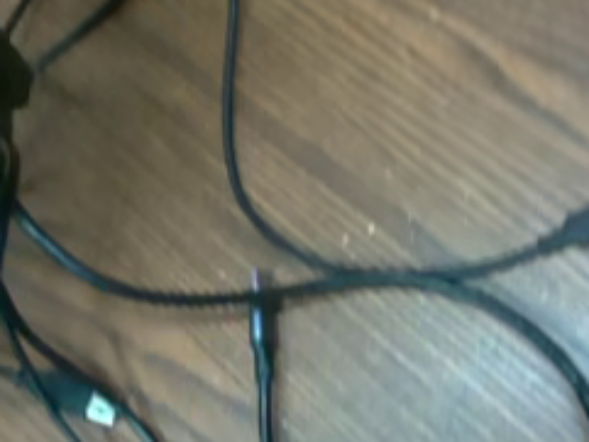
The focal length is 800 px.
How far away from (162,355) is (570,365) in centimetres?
15.1

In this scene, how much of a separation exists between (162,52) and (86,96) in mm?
42

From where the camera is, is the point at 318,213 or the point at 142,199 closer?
the point at 318,213

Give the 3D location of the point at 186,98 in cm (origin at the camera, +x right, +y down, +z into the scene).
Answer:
(-4.8, -5.4, 34.9)

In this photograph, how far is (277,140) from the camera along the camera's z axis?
13.01 inches

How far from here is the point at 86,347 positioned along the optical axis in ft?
1.088

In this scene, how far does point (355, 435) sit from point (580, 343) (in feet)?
0.270

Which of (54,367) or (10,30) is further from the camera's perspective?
(10,30)

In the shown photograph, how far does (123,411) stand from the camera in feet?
1.045

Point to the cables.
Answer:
(260, 296)

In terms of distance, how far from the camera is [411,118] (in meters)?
0.316

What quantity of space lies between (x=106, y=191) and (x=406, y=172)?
13.1 centimetres

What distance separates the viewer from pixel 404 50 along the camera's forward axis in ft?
1.065

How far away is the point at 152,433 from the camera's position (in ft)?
1.028

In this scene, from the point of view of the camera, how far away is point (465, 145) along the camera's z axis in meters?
0.307

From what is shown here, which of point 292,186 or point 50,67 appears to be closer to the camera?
point 292,186

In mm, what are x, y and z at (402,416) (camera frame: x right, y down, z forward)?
(37, 70, 289)

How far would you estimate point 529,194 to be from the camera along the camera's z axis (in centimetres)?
29.7
